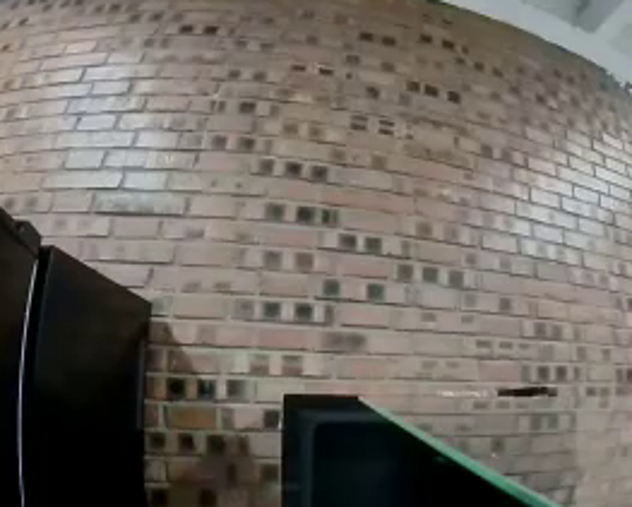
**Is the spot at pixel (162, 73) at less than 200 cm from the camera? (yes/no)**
yes

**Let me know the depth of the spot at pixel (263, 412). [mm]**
Somewhere near 737 mm.

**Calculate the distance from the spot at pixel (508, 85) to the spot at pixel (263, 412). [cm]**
They're about 126.0 cm apart.

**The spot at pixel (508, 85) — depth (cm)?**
The camera is 113.1 cm from the spot at pixel (508, 85).

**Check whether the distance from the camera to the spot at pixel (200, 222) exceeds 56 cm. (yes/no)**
yes

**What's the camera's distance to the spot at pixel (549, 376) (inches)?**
Roughly 31.1 in from the viewpoint.

